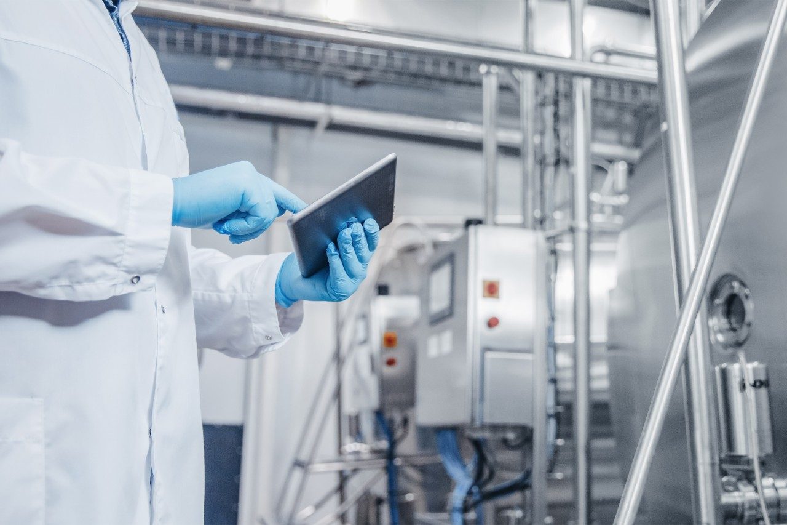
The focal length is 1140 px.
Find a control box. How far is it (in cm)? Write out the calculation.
Location: (482, 328)
Edges: (464, 423), (500, 226)
Size in pixels = √((500 − 464)² + (423 − 226)²) = 200 px
Real size ≈ 51.2 cm
Depth = focal length × real size / size in pixels = 1140 × 51.2 / 200 = 291.8 cm
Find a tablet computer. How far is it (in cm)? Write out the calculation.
Location: (342, 213)
Edges: (295, 253), (394, 170)
Size in pixels = √((394 − 295)² + (253 − 170)²) = 129 px
Real size ≈ 18.6 cm
Depth = focal length × real size / size in pixels = 1140 × 18.6 / 129 = 164.4 cm
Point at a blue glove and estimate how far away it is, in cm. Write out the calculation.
Location: (230, 202)
Edges: (174, 200), (305, 204)
Size in pixels = √((305 − 174)² + (204 − 200)²) = 131 px
Real size ≈ 18.4 cm
Depth = focal length × real size / size in pixels = 1140 × 18.4 / 131 = 160.1 cm
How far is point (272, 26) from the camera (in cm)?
190.1
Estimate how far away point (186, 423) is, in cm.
167.2
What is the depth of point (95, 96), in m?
1.630
